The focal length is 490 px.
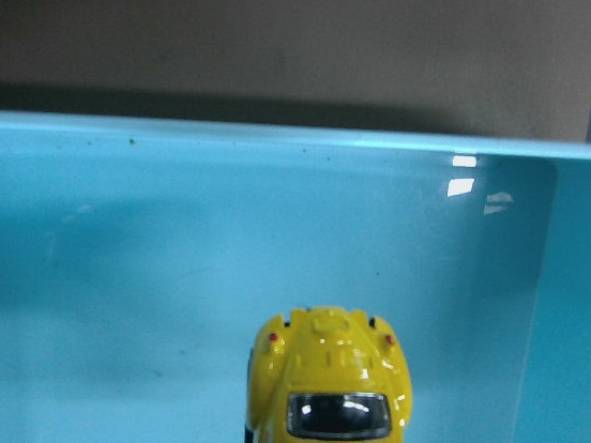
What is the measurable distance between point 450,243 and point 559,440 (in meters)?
0.12

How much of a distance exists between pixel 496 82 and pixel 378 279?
0.12 metres

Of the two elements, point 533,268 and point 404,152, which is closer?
point 404,152

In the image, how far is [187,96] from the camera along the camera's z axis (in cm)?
24.5

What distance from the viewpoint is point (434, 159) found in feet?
0.85

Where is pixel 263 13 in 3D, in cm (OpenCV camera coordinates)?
(-1.5, -10.1, 24.1)

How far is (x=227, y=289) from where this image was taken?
0.26 metres

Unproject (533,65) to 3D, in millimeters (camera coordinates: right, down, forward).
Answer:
(123, -81, 261)

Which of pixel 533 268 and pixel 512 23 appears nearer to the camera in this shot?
pixel 512 23

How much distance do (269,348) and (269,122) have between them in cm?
14.5

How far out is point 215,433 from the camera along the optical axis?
0.28 metres

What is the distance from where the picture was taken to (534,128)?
0.27 m

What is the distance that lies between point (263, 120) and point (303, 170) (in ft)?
0.11

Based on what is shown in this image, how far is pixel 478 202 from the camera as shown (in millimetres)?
268

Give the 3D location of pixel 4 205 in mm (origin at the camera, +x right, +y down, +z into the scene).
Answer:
(-145, -8, 243)

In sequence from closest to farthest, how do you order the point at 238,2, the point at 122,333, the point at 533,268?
the point at 238,2 < the point at 122,333 < the point at 533,268

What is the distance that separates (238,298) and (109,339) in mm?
72

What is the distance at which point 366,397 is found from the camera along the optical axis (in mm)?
121

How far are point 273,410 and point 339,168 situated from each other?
0.15m

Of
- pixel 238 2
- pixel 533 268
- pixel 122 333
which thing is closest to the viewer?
pixel 238 2

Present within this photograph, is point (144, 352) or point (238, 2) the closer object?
point (238, 2)

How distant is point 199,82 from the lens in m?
0.24

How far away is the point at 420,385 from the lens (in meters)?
0.29
